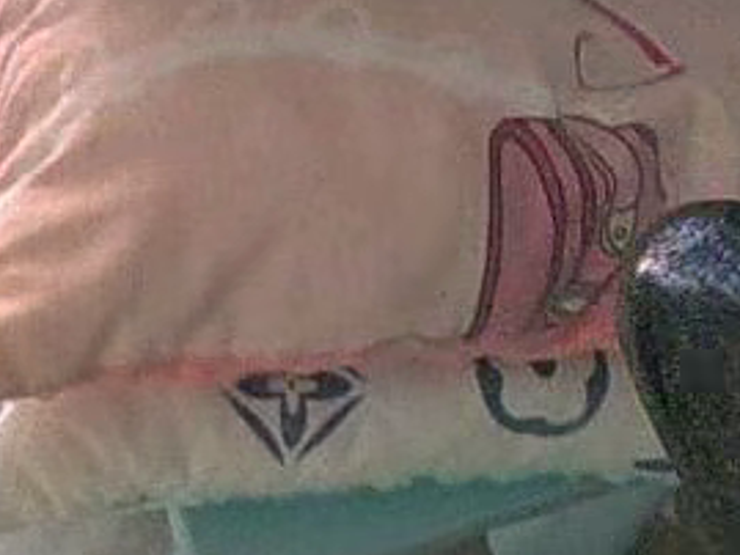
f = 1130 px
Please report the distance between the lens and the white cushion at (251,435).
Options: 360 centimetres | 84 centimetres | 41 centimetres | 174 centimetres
41 centimetres
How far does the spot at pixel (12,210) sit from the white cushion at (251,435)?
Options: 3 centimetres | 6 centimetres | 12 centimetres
12 centimetres
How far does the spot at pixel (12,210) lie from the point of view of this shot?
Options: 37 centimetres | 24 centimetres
37 centimetres
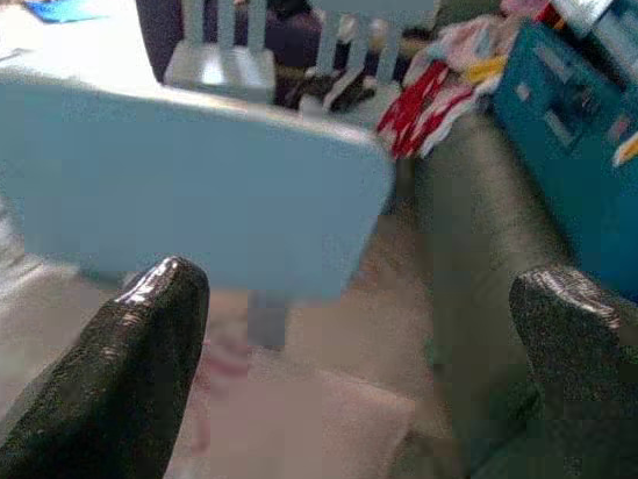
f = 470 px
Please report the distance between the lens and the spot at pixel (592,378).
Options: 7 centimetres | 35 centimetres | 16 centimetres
7 centimetres
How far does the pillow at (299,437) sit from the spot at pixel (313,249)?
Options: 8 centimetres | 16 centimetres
16 centimetres
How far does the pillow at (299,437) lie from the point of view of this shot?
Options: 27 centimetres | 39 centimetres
39 centimetres
